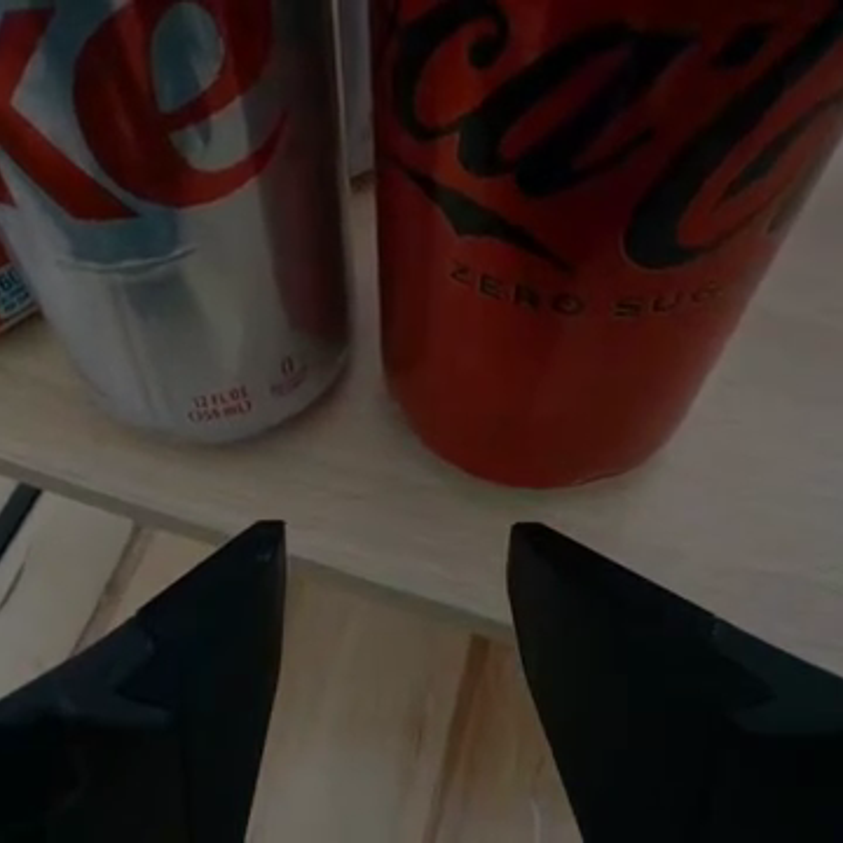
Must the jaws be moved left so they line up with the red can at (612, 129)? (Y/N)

N

